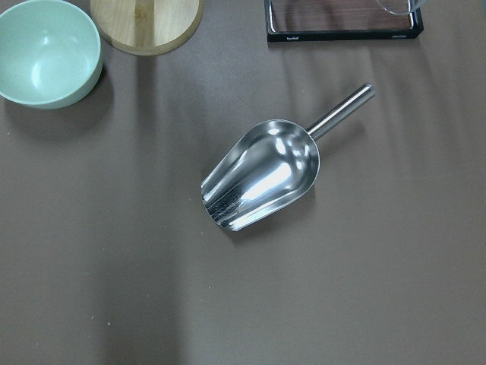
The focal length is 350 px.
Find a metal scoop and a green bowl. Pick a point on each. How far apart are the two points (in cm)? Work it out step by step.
Metal scoop: pixel (270, 167), depth ≈ 42.1 cm
Green bowl: pixel (51, 62), depth ≈ 44.7 cm
Difference in the image plane ≈ 30.9 cm
Depth difference = 44.7 − 42.1 = 2.6 cm
Straight-line distance = √(difference in the image plane² + depth difference²) = √(30.9² + 2.6²) = 31.0 cm
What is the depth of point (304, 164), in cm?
41.3
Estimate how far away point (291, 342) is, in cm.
40.1
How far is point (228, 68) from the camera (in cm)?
46.8
